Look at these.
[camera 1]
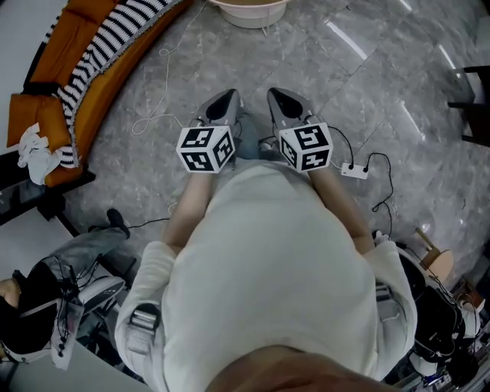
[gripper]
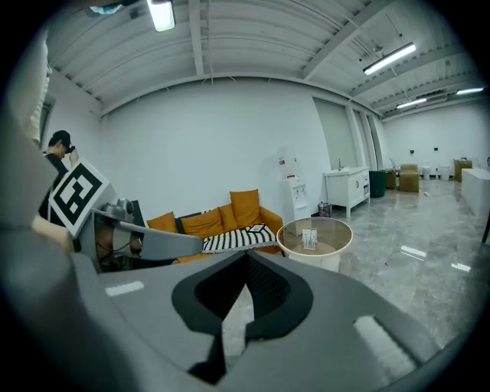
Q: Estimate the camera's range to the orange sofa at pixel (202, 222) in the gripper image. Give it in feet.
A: 4.4 ft
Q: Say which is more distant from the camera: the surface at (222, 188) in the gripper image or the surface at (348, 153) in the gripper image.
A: the surface at (348, 153) in the gripper image
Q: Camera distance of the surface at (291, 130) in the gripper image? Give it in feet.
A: 5.6 ft
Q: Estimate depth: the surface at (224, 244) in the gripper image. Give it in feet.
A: 3.4 ft
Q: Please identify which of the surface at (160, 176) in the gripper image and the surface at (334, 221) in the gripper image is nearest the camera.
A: the surface at (334, 221) in the gripper image
